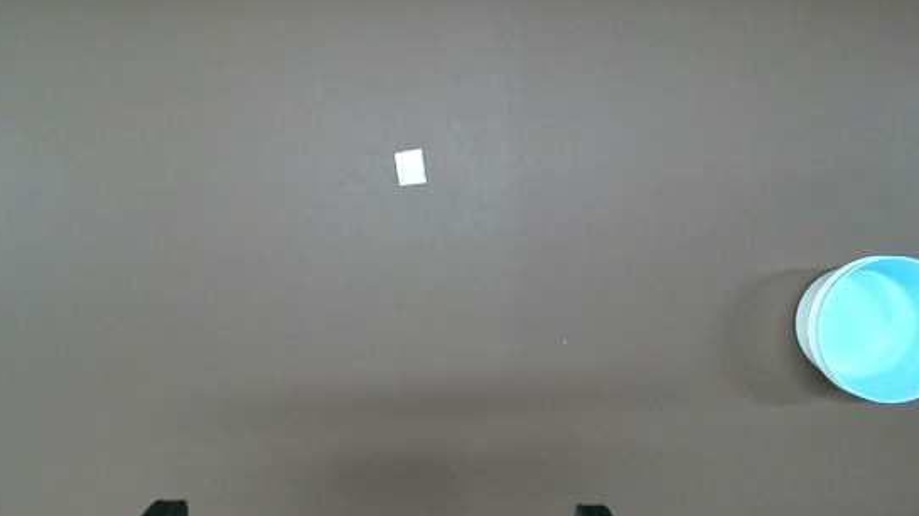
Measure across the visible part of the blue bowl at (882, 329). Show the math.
True size ≈ 12.3 cm
Edges: (876, 257), (876, 402)
Size in pixels = 402 − 257 = 145 px
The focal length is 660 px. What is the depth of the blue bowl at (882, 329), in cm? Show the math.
Distance from the camera = focal length × true size ÷ size in pixels = 660 × 12.3 ÷ 145 = 56.0 cm
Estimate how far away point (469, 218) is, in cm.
58.8
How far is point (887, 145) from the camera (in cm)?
57.2
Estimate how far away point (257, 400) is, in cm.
59.9
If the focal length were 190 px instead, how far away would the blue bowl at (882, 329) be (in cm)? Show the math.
Distance from the camera = focal length × true size ÷ size in pixels = 190 × 12.3 ÷ 145 = 16.1 cm
